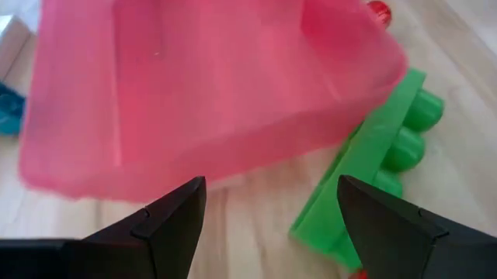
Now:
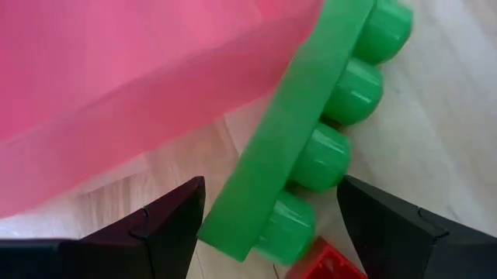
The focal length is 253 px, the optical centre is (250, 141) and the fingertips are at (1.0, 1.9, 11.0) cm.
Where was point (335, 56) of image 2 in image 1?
[390, 123]
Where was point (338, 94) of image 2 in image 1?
[394, 149]
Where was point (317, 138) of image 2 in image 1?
[380, 176]
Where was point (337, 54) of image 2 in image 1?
[392, 123]
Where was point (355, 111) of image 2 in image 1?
[406, 161]
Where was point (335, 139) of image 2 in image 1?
[393, 178]
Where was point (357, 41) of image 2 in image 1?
[406, 116]
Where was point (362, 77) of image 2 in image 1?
[410, 139]
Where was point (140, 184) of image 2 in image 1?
[236, 195]
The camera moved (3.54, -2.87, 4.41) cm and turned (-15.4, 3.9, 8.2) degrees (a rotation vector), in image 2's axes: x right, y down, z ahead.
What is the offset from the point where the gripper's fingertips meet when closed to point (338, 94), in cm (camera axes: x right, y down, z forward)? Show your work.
Same point in image 1: (394, 149)
Lens distortion: small
Without the rotation = (394, 149) rotated by (15.4, -3.9, -8.2) degrees = (372, 61)
Parallax in x = 372 - 338 = 34 px
Pixels from centre = 372 - 250 = 122 px
Depth = (focal length * move right - pixels from centre * move ahead) / parallax = (253 * 3.54 - 122 * 4.41) / 34 = (895.62 - 538.02) / 34 = 357.6 / 34 = 10.5 cm
Right of the camera = (x - centre x) * depth / focal length = (338 - 250) * 10.5 / 253 = 3.7 cm
Down from the camera = (y - centre y) * depth / focal length = (94 - 141) * 10.5 / 253 = -2.0 cm
Offset = (right, down, depth) - fingertips = (3.7, -2.0, 10.5) - (1.0, 1.9, 11.0) = (2.7, -3.9, -0.5) cm
Between the fingers? no
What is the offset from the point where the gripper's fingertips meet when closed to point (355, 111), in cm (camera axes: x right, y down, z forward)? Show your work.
Same point in image 1: (406, 161)
Lens distortion: small
Without the rotation = (406, 161) rotated by (15.4, -3.9, -8.2) degrees = (383, 72)
Parallax in y = 72 - 111 = -39 px
Pixels from centre = 72 - 141 = -69 px
Depth = (focal length * move down - pixels from centre * move ahead) / parallax = (253 * (-2.87) - (-69) * 4.41) / (-39) = (-726.11 - (-304.29)) / (-39) = -421.82 / (-39) = 10.8 cm
Right of the camera = (x - centre x) * depth / focal length = (355 - 250) * 10.8 / 253 = 4.5 cm
Down from the camera = (y - centre y) * depth / focal length = (111 - 141) * 10.8 / 253 = -1.3 cm
Offset = (right, down, depth) - fingertips = (4.5, -1.3, 10.8) - (1.0, 1.9, 11.0) = (3.5, -3.2, -0.2) cm
Between the fingers? no
